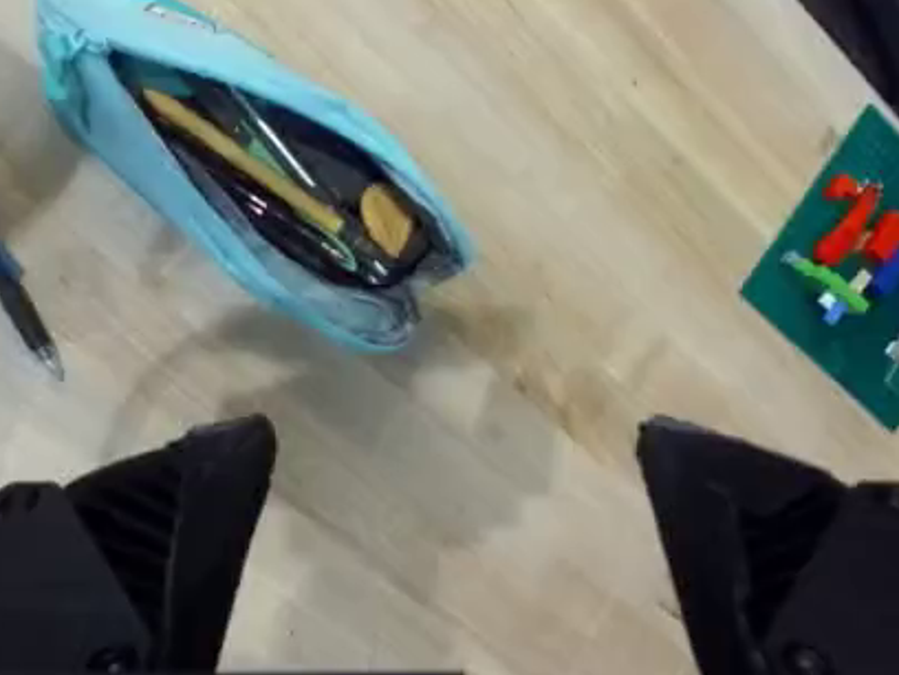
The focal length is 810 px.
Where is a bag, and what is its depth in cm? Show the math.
Position in the image: (106, 34)
Edge pixels: (174, 222), (300, 80)
Apparent size = √((300 − 174)² + (222 − 80)²) = 190 px
Real size ≈ 8.3 cm
Depth = focal length × real size ÷ apparent size = 810 × 8.3 ÷ 190 = 35.4 cm
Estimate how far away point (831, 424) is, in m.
0.546
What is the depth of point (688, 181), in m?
0.508
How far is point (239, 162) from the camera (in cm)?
39.9
